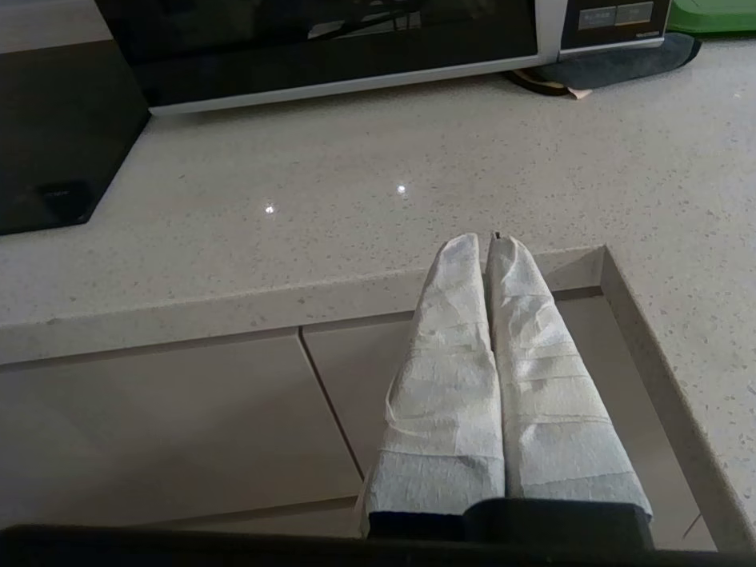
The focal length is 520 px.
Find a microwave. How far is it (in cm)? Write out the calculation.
Location: (223, 49)
Edges: (122, 52), (594, 52)
Size in pixels = 594 - 122 = 472 px
Real size ≈ 41.3 cm
Distance from the camera = focal length · real size / size in pixels = 520 · 41.3 / 472 = 45.5 cm
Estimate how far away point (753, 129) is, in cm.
40.7
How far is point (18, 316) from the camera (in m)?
0.363
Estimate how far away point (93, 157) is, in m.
0.480
